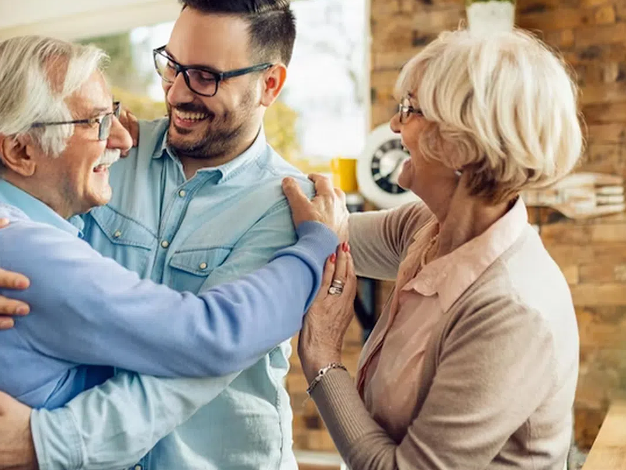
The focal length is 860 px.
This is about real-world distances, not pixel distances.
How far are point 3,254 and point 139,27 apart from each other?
3706 mm

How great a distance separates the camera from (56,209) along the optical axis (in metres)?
1.31

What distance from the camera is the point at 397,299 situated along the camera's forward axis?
4.99 feet

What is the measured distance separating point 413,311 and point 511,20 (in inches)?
92.1

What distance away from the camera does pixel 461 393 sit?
1247 mm

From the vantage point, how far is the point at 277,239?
4.59ft

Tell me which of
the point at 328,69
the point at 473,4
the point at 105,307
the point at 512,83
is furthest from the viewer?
the point at 328,69

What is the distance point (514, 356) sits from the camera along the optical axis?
125 centimetres

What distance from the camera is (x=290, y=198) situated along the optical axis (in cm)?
145

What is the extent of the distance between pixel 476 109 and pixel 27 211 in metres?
0.70

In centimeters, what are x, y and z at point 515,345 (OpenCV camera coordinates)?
(29, 16, 126)

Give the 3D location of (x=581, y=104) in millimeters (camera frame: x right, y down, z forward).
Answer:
(1080, -524, 3468)

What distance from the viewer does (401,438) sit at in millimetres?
1379

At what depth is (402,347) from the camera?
142 centimetres

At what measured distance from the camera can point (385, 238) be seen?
1.79 meters

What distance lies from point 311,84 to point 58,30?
1645 mm

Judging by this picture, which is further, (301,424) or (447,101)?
(301,424)

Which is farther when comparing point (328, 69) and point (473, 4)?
point (328, 69)

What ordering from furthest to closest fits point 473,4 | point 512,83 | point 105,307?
point 473,4
point 512,83
point 105,307

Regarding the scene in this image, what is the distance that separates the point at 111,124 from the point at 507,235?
0.66 metres

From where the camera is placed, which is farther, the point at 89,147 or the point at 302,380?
the point at 302,380

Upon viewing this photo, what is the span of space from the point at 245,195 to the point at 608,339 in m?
2.32

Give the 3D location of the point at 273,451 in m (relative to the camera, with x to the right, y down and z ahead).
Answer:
(-0.07, 0.36, 1.45)
